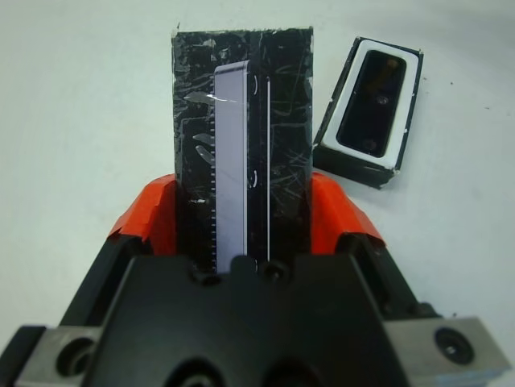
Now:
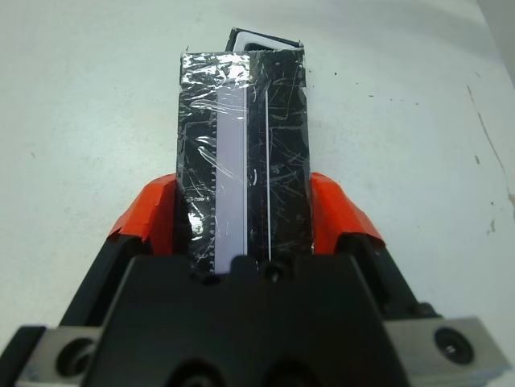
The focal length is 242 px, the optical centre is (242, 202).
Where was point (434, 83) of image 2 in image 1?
out of view
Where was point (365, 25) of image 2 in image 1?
[492, 46]
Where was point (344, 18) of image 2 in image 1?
[471, 38]
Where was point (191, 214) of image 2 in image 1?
moved
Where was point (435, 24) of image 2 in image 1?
out of view
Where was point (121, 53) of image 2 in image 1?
hidden
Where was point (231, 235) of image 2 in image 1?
moved
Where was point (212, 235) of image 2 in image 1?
moved
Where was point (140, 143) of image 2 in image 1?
hidden
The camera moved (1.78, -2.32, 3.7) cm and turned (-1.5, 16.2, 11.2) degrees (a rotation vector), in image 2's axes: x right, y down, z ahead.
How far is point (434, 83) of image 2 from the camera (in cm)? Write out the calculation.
Match in image 1: out of view, so can't triangulate
Depth by eye ≈ 18.9 cm
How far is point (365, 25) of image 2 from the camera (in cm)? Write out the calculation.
Match in image 1: (492, 46)
Lens distortion: too large to triangulate
Depth by eye ≈ 21.1 cm
